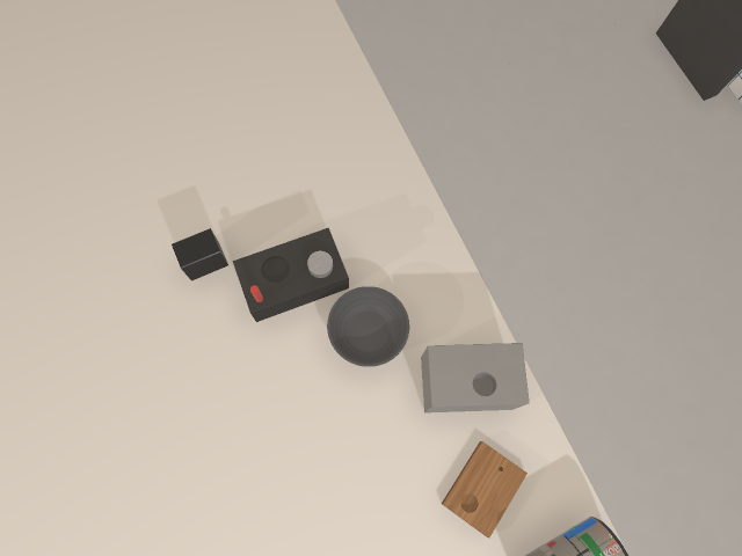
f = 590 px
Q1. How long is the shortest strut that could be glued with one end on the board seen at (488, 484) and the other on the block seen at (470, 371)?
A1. About 3.7 cm

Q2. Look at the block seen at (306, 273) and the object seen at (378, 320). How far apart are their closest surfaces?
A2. About 1.2 cm

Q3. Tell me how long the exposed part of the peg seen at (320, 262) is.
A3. About 1.3 cm

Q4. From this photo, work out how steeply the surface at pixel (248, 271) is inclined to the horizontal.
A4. About 0°

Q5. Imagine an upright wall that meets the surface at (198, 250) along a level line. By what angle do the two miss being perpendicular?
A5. About 0°

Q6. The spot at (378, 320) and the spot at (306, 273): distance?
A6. About 11.4 cm

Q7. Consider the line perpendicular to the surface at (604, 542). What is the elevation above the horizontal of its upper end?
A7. About 63°

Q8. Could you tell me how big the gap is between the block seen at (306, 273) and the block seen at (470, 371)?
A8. About 13.2 cm

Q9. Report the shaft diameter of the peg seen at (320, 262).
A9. About 3.1 cm

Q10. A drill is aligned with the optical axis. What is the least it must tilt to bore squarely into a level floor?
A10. About 18°

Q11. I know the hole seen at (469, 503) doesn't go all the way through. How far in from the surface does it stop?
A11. About 0.7 cm

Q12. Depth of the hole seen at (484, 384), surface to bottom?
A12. About 1.6 cm

